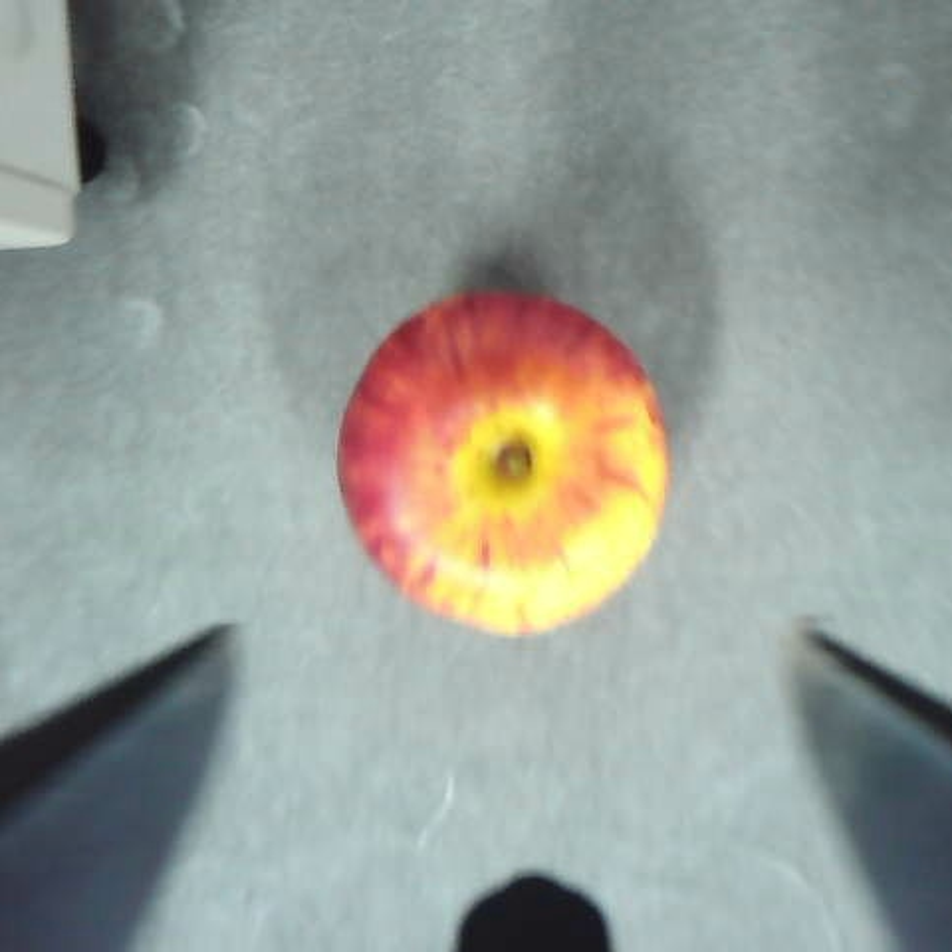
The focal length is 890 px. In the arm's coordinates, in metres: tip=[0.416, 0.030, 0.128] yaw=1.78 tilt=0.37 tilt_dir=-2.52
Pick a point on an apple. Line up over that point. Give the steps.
Apple: pixel (502, 459)
Going straight down, the gripper lands at: (555, 591)
Error right in the image ≈ -0.012 m
Error up in the image ≈ 0.027 m
Image right, in the arm's axes = (cos(yaw), sin(yaw)) = (cos(1.78), sin(1.78)) = (-0.208, 0.978)
Image up, in the arm's axes = (-sin(yaw), cos(yaw)) = (-0.978, -0.208)
Move = error right · image right + error up · image up = -0.012 · (-0.208, 0.978) + 0.027 · (-0.978, -0.208) = (-0.024, -0.017) m
Goal = tip + move = (0.416, 0.030) + (-0.024, -0.017) = (0.392, 0.013) m
Length of the move = √((-0.024)² + (-0.017)²) = 0.029 m
Lined up before moving (within 0.02 m)? 0.029 ≥ 0.02, so no
